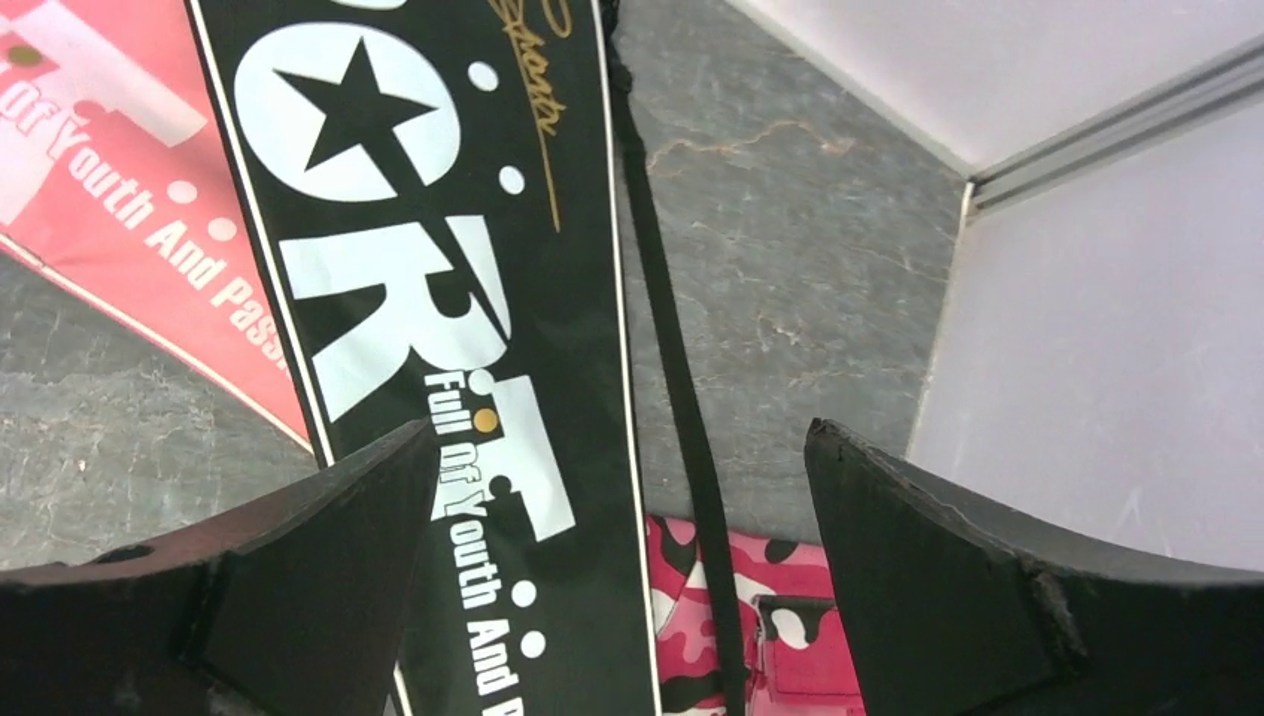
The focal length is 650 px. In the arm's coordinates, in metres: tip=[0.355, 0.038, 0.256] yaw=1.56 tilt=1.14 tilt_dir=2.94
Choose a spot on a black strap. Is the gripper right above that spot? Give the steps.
Black strap: pixel (690, 425)
Spot straight below the gripper: (483, 470)
Error right in the image ≈ 0.142 m
Error up in the image ≈ 0.034 m
Image right, in the arm's axes = (cos(yaw), sin(yaw)) = (cos(1.56), sin(1.56)) = (0.011, 1.000)
Image up, in the arm's axes = (-sin(yaw), cos(yaw)) = (-1.000, 0.011)
Move = error right × image right + error up × image up = 0.142 × (0.011, 1.000) + 0.034 × (-1.000, 0.011) = (-0.032, 0.142) m
Target = tip + move = (0.355, 0.038) + (-0.032, 0.142) = (0.323, 0.180) m
Length of the move = √((-0.032)² + 0.142²) = 0.146 m
Lined up (within 0.02 m)? 0.146 ≥ 0.02, so no
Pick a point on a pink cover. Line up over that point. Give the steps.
Pink cover: pixel (119, 212)
Spot straight below the gripper: (483, 470)
Error right in the image ≈ -0.170 m
Error up in the image ≈ 0.114 m
Image right, in the arm's axes = (cos(yaw), sin(yaw)) = (cos(1.56), sin(1.56)) = (0.011, 1.000)
Image up, in the arm's axes = (-sin(yaw), cos(yaw)) = (-1.000, 0.011)
Move = error right × image right + error up × image up = -0.170 × (0.011, 1.000) + 0.114 × (-1.000, 0.011) = (-0.116, -0.169) m
Target = tip + move = (0.355, 0.038) + (-0.116, -0.169) = (0.239, -0.131) m
Length of the move = √((-0.116)² + (-0.169)²) = 0.205 m
Lined up before the move (within 0.02 m)? 0.205 ≥ 0.02, so no
